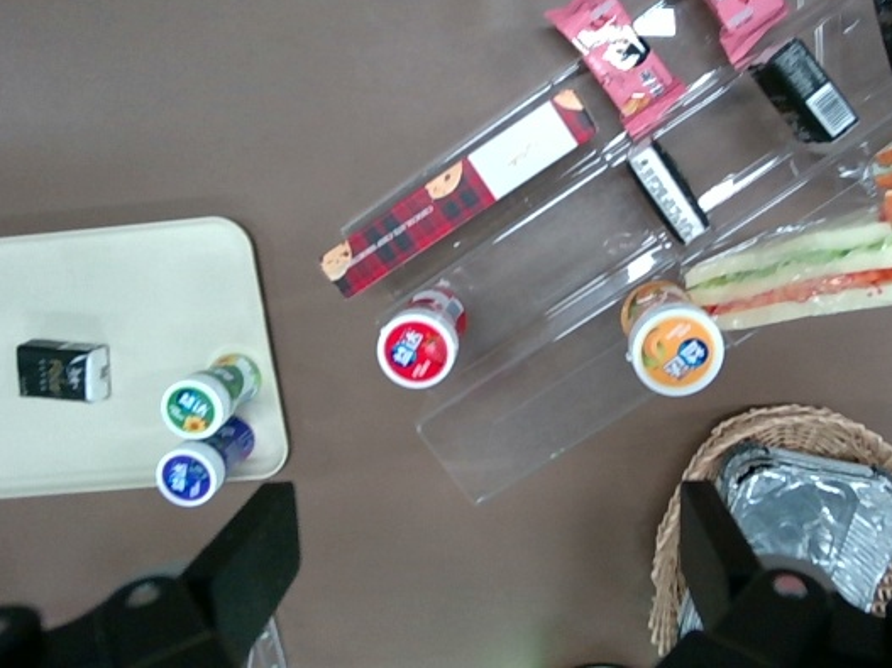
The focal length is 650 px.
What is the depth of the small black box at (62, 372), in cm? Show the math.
Physical size ≈ 5.4 cm
Opposite edges: (61, 398), (65, 342)
Size in the image = sqrt((65 - 61)^2 + (398 - 342)^2) = 56 px
Distance from the camera = focal length * physical size / size in the image = 650 * 5.4 / 56 = 62.7 cm
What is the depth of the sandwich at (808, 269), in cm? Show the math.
Physical size ≈ 5.4 cm
Opposite edges: (801, 227), (816, 315)
Size in the image = sqrt((816 - 801)^2 + (315 - 227)^2) = 89 px
Distance from the camera = focal length * physical size / size in the image = 650 * 5.4 / 89 = 39.4 cm
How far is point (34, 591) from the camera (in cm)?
69.7
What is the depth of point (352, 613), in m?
0.686
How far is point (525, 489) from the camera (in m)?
0.654
